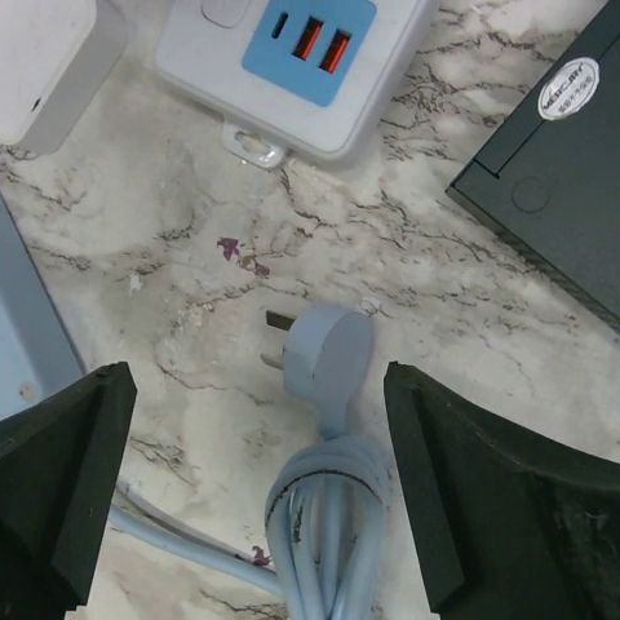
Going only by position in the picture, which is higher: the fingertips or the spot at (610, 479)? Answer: The fingertips.
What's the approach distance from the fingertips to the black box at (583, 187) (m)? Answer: 0.044 metres.
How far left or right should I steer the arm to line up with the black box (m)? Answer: 0.097 metres right.
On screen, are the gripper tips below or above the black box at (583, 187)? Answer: Below.
